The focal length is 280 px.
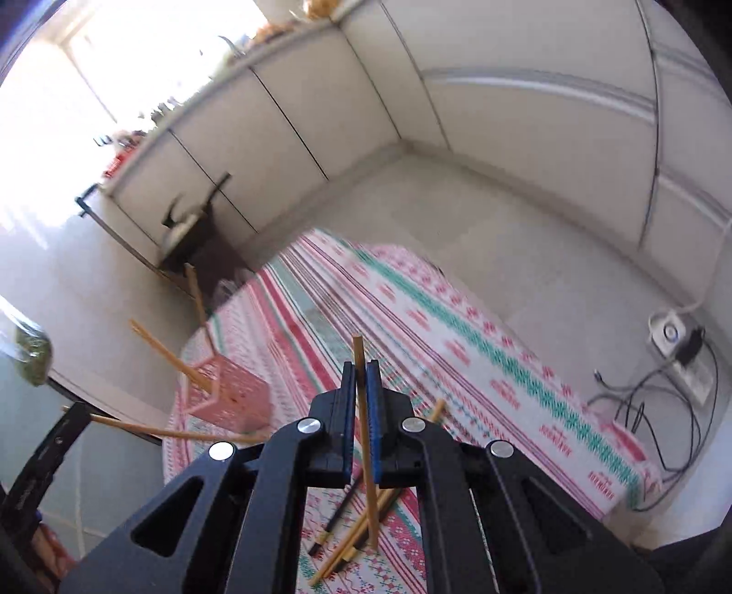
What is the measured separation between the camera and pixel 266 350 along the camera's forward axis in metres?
0.42

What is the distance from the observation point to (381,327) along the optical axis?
0.36 m

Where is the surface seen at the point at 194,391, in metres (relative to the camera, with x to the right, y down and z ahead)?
(-0.226, 0.121, 0.321)

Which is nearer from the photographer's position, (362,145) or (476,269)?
(476,269)

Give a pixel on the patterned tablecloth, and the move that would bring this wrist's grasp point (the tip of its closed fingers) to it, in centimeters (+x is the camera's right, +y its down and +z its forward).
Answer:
(458, 329), offset (10.6, -0.6, 17.1)

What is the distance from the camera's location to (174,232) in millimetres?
818

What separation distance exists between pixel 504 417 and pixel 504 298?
1.371 feet

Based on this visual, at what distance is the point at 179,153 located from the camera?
0.84 m

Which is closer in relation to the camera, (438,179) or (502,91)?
(502,91)

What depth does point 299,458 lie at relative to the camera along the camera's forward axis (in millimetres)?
61

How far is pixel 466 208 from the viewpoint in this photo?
0.81 metres

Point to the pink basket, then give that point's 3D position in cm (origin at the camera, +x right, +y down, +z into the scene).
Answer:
[229,398], at (-15.7, 11.4, 29.6)

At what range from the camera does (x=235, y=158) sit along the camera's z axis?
95.9cm

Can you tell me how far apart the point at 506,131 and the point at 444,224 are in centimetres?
34.8

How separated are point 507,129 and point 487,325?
58.1 centimetres

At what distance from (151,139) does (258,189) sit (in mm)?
548

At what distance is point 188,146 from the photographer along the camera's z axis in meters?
0.84

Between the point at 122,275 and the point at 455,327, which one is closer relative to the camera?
the point at 455,327

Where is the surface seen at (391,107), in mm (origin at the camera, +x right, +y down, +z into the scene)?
(129, -837, 995)
